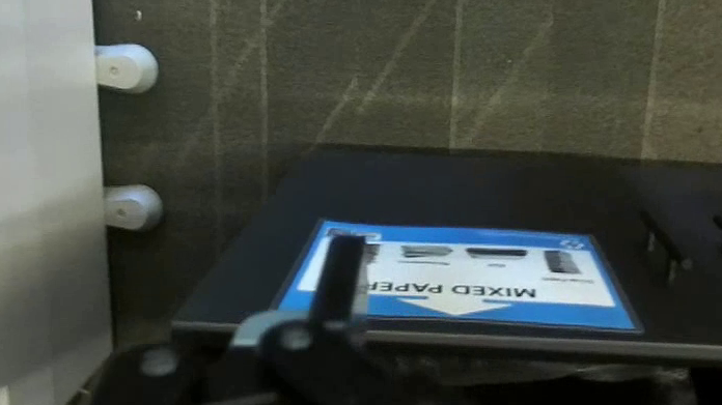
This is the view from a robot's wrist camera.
Compare the depth of the point at (248, 302) and the point at (76, 108); which is closer to the camera? Answer in a sentence.

Of the point at (248, 302) and the point at (76, 108), the lower depth value goes to the point at (248, 302).

What's the depth to the point at (687, 82)? Answer in a sentence.

Seen from the camera, the point at (687, 82) lies at a depth of 114.0 centimeters.

How far into the scene is the point at (687, 173), counting from the camera? Answer in a sentence.

Along the camera's viewing axis, the point at (687, 173) is 108.2 centimeters out.

How far would I have to move to get from the point at (687, 82) to the point at (224, 96) in a straight line? Answer in a sentence.

The distance from the point at (687, 82) to the point at (224, 96) is 73.5 centimeters.

Looking at this photo, what's the depth of the point at (67, 115)? Answer in a sentence.

The point at (67, 115) appears at a camera distance of 113.0 centimeters.

For this image, determine the depth of the point at (565, 120). Answer in a sentence.

The estimated depth of the point at (565, 120) from the camera is 118.1 centimeters.

Compute the norm of the vector from the point at (565, 120) to the point at (67, 115). Answer in a sentence.

Going straight from the point at (565, 120) to the point at (67, 115) covers 74.7 centimeters.

i need the depth for the point at (224, 96)
Answer in a sentence.

The range from the camera to the point at (224, 96) is 124.2 centimeters.

